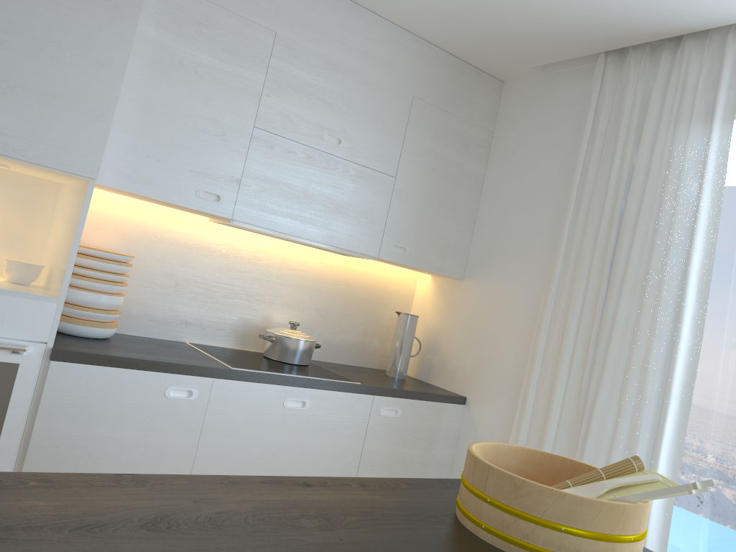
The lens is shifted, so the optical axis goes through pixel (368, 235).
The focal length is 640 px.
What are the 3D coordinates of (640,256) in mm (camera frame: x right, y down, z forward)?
(1116, 84, 2610)

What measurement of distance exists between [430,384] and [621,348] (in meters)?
1.23

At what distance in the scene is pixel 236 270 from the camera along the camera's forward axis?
317 centimetres

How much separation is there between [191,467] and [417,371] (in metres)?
1.53

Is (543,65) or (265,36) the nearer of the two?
(265,36)

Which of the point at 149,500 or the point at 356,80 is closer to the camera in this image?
the point at 149,500

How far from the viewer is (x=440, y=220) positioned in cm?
341

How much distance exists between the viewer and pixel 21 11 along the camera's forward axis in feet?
6.80

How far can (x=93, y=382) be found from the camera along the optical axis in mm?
2259

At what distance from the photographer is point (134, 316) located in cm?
290

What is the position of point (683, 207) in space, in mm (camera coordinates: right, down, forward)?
(1250, -113, 2523)

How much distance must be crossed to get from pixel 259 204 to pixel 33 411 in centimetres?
118

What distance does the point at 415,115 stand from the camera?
10.7ft

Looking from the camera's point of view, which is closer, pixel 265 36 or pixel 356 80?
pixel 265 36

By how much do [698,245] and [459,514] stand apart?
1661 millimetres

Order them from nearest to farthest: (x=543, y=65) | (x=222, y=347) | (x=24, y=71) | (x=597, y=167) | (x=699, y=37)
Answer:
(x=24, y=71) → (x=699, y=37) → (x=597, y=167) → (x=222, y=347) → (x=543, y=65)

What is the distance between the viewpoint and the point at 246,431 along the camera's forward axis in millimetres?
2604

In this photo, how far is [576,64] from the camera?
321 centimetres

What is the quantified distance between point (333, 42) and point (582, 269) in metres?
1.54

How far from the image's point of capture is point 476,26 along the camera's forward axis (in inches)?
118

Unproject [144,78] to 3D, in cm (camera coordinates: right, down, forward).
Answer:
(-88, -62, 250)

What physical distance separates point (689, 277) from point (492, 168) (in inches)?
52.7

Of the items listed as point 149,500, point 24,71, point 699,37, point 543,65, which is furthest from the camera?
point 543,65
